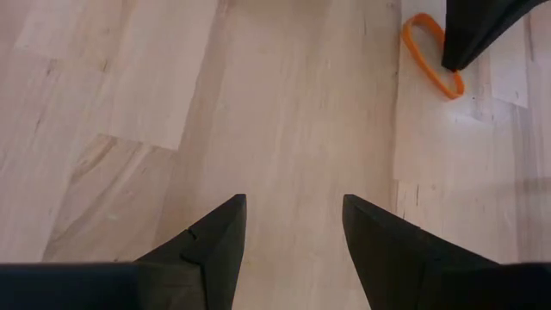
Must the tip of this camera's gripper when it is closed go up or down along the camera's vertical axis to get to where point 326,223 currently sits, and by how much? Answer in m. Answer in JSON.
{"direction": "down", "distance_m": 0.022}

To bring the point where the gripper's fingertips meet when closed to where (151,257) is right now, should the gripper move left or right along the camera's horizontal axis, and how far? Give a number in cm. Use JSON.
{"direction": "left", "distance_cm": 3.7}

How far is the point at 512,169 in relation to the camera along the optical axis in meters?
0.221

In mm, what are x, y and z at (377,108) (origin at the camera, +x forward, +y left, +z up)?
(197, -74, 34)

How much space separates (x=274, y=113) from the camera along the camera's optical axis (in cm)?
17.5

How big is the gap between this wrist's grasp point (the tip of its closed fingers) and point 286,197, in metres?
0.057

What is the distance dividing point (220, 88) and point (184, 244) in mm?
121

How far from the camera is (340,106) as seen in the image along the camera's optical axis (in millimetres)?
189

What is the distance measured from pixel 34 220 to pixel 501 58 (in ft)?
1.167

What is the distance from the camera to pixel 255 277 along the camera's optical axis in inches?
5.95

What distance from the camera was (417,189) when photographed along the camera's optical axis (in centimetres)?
19.2

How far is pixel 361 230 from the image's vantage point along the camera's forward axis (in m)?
0.090

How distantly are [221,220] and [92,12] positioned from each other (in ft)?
0.508

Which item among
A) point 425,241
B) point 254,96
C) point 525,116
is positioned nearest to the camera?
point 425,241

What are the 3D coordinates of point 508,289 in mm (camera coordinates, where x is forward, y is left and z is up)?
(42, -36, -20)

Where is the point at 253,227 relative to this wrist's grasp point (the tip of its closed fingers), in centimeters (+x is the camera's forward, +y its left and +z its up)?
(4.7, 2.1, -2.1)

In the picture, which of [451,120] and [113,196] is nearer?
[113,196]

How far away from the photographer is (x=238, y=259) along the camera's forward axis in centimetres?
8.9

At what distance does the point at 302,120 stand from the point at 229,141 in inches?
1.93

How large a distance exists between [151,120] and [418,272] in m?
0.143

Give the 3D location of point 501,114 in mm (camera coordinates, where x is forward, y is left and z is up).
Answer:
(231, -191, 36)

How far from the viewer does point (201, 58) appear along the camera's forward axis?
6.67 inches

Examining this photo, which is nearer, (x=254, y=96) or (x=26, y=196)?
(x=26, y=196)

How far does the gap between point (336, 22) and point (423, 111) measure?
92mm

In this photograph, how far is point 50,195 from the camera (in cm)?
13.4

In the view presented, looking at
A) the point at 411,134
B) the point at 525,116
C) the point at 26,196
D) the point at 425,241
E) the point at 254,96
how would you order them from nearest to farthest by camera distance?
the point at 425,241 < the point at 26,196 < the point at 254,96 < the point at 411,134 < the point at 525,116
